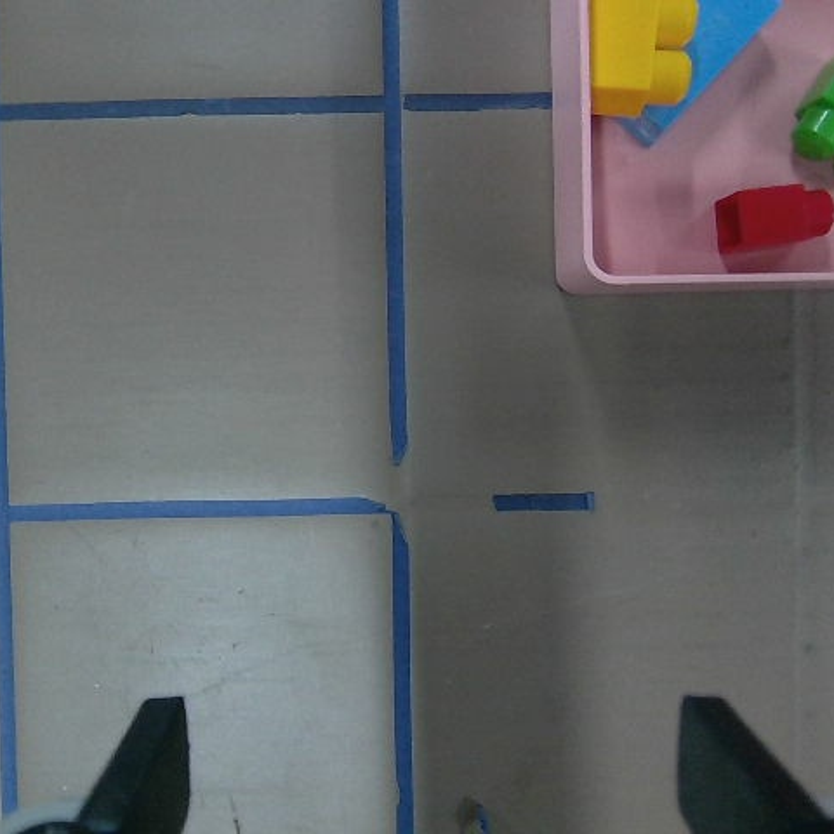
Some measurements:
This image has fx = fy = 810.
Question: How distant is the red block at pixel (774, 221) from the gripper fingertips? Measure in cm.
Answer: 38.9 cm

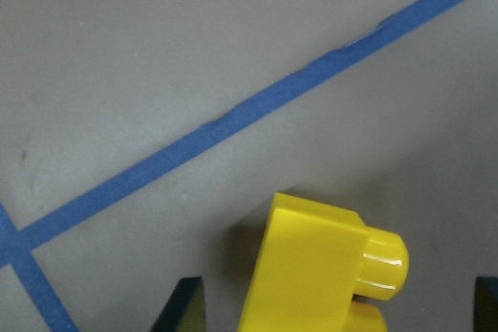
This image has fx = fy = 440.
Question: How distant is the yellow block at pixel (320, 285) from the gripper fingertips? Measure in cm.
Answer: 1.0 cm

